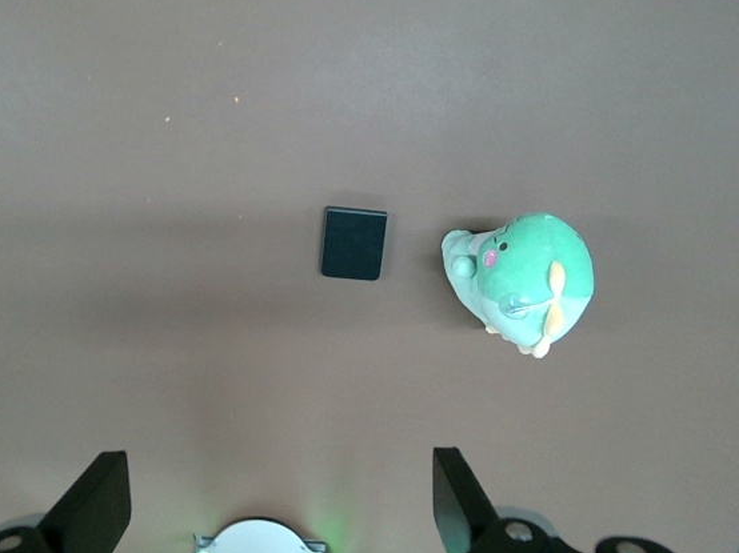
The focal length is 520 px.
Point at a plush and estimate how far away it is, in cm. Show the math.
Pixel: (523, 280)
Edges: (483, 233), (574, 323)
Span in pixels = √((574 - 483)² + (323 - 233)²) = 128 px
Real span ≈ 11.6 cm
Depth = focal length × real span / span in pixels = 520 × 11.6 / 128 = 47.1 cm
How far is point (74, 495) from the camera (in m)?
0.122
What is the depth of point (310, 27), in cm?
56.2
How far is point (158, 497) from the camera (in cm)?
72.1
